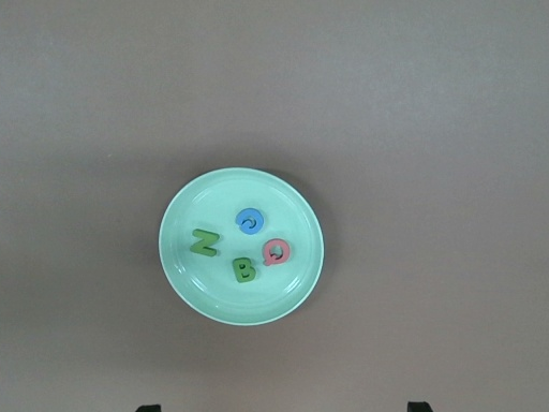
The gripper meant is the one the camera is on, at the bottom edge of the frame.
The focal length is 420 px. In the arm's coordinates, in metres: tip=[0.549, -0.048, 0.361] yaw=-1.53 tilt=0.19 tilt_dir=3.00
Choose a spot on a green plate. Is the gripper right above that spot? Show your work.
Green plate: pixel (239, 278)
Where the gripper would land: (310, 221)
Gap right in the image ≈ -0.091 m
Gap up in the image ≈ -0.074 m
Image right, in the arm's axes = (cos(yaw), sin(yaw)) = (cos(-1.53), sin(-1.53)) = (0.041, -0.999)
Image up, in the arm's axes = (-sin(yaw), cos(yaw)) = (0.999, 0.041)
Move = gap right · image right + gap up · image up = -0.091 · (0.041, -0.999) + (-0.074) · (0.999, 0.041) = (-0.078, 0.088) m
New position = tip + move = (0.549, -0.048) + (-0.078, 0.088) = (0.471, 0.040) m
Distance to move = √((-0.078)² + 0.088²) = 0.118 m
Lined up (within 0.02 m)? 0.118 ≥ 0.02, so no
